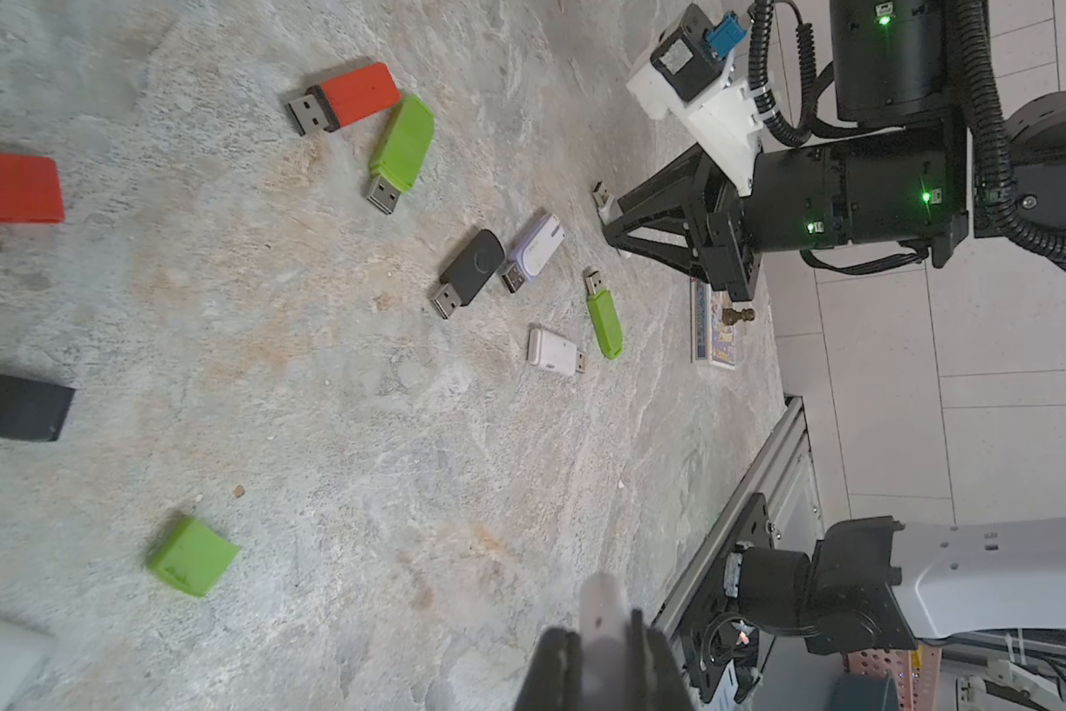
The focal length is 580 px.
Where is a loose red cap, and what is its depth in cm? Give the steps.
Position in the image: (15, 187)
Edges: (15, 153), (15, 224)
Size in the image = 224 − 153 = 71 px
Physical size ≈ 1.7 cm
Depth = focal length × physical size ÷ size in the image = 580 × 1.7 ÷ 71 = 13.9 cm
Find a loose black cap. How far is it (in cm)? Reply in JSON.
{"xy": [22, 406], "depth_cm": 14.7}
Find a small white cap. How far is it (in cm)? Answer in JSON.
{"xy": [604, 666], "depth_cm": 8.3}
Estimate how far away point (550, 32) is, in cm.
36.9
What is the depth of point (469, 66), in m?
0.304
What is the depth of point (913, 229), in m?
0.329
